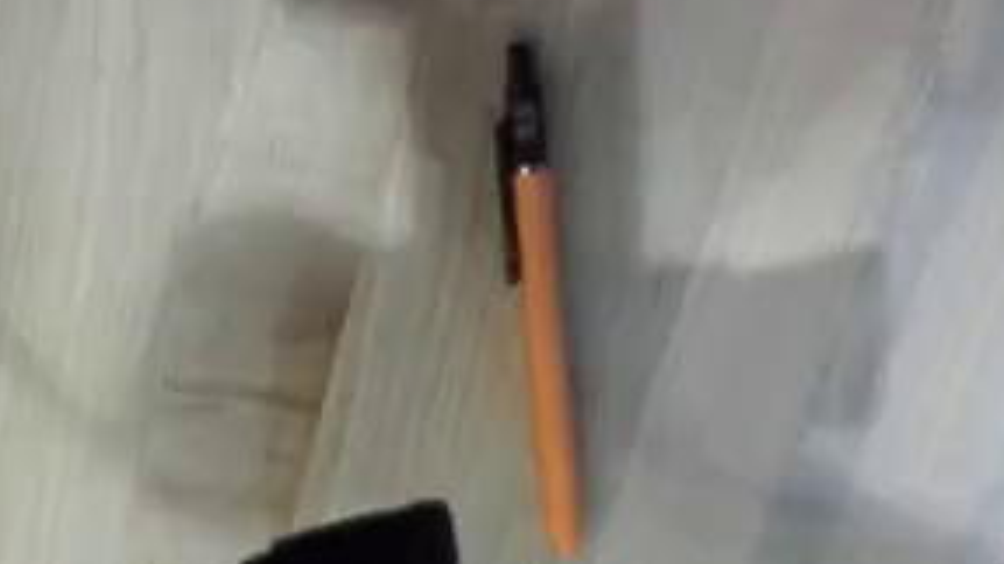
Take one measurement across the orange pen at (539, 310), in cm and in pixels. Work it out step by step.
Real span ≈ 14.5 cm
Opposite edges: (513, 44), (563, 556)
Apparent span = sqrt((563 - 513)^2 + (556 - 44)^2) = 514 px
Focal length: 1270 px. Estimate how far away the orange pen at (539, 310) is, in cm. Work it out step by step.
Distance = focal length * real span / apparent span = 1270 * 14.5 / 514 = 35.8 cm
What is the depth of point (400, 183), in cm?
35.1
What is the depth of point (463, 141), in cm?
34.9
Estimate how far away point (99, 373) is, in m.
0.36
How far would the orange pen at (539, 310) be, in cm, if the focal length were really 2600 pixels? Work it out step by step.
Distance = focal length * real span / apparent span = 2600 * 14.5 / 514 = 73.3 cm
